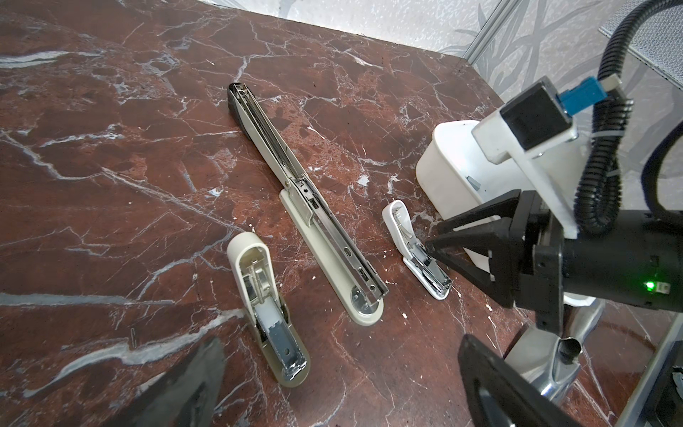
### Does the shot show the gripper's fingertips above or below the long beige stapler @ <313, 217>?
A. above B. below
B

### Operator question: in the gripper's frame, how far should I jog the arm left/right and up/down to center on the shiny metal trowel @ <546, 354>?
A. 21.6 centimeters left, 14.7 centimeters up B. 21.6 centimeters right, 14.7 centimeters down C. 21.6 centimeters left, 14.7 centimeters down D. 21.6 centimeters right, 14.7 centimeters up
B

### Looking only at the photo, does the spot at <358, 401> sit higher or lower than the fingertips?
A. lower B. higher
A

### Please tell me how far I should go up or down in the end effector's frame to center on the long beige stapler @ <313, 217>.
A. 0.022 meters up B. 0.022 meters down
B

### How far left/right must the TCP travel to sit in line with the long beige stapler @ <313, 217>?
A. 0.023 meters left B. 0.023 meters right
A

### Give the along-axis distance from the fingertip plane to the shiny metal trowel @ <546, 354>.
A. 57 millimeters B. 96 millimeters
B

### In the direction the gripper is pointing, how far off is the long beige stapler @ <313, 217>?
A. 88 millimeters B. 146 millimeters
B

